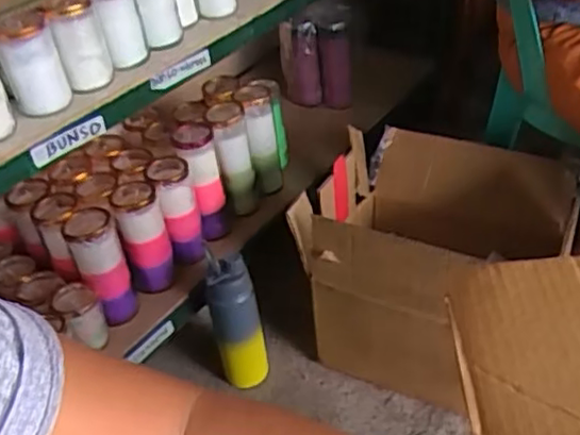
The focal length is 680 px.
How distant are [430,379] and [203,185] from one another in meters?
0.52

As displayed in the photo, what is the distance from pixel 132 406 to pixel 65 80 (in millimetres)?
658

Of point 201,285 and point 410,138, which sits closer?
point 201,285

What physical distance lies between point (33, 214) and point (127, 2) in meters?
0.39

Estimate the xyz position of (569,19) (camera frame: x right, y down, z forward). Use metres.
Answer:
(0.427, -0.302, 1.003)

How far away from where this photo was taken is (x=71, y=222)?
3.651 ft

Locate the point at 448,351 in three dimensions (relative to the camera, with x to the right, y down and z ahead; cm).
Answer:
(25.0, 21.1, 106.8)

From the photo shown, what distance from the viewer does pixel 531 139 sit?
49.43 inches

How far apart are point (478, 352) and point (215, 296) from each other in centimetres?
80.7

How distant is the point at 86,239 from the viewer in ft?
3.44

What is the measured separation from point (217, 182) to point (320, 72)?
50.8 centimetres

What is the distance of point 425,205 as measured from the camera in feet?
4.22

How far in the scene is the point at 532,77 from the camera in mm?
1101

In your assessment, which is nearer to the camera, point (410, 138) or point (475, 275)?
point (475, 275)

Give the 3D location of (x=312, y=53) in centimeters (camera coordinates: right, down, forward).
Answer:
(5.4, -39.1, 160.7)

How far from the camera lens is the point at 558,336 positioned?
1.238ft

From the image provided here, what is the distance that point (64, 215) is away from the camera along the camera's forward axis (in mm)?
1117

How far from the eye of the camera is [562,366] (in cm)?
36.1

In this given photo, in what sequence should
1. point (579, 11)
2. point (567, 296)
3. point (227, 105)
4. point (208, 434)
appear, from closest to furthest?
point (208, 434) < point (567, 296) < point (579, 11) < point (227, 105)

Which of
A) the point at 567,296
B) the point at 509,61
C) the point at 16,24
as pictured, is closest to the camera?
the point at 567,296

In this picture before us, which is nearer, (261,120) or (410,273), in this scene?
(410,273)

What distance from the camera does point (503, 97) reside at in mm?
1234

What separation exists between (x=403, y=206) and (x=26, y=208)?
67.5 cm
